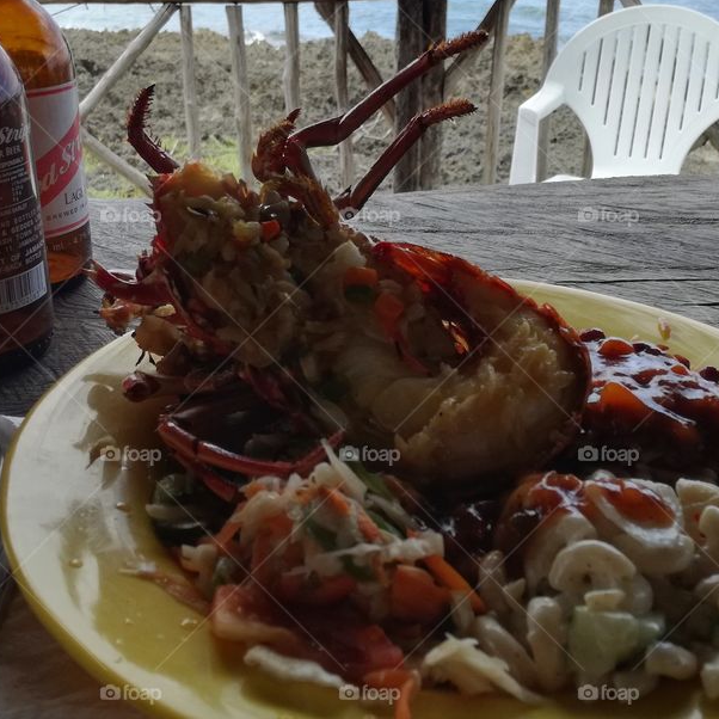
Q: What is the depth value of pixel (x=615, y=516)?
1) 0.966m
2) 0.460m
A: 2)
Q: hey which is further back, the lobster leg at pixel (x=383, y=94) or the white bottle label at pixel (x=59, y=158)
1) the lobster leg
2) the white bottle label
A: 2)
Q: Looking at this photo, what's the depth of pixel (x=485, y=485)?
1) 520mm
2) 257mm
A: 1)
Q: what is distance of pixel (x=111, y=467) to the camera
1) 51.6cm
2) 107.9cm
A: 1)
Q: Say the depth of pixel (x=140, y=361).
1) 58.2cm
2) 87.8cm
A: 1)
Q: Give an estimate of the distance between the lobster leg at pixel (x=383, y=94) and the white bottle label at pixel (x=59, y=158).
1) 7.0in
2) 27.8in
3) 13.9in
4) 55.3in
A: 1)
